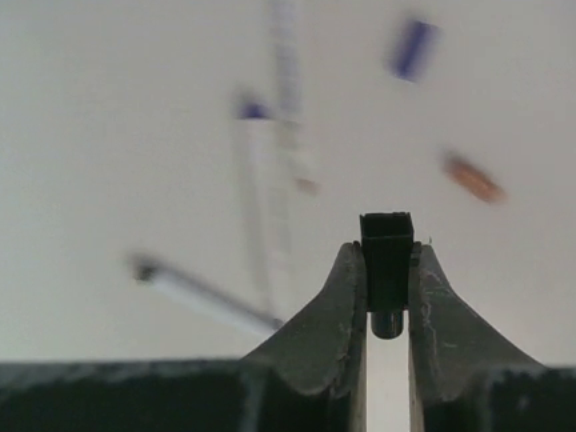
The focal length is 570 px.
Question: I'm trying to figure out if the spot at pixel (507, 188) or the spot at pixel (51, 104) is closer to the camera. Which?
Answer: The spot at pixel (51, 104).

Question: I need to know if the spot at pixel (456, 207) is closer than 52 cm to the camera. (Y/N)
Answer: Y.

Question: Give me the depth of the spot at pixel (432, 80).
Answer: 29.8 cm.

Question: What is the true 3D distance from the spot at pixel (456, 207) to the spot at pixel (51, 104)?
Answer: 20.3 cm.

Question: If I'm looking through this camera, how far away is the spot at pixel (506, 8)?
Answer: 30.1 cm.

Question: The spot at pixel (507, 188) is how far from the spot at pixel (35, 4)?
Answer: 24.8 cm.

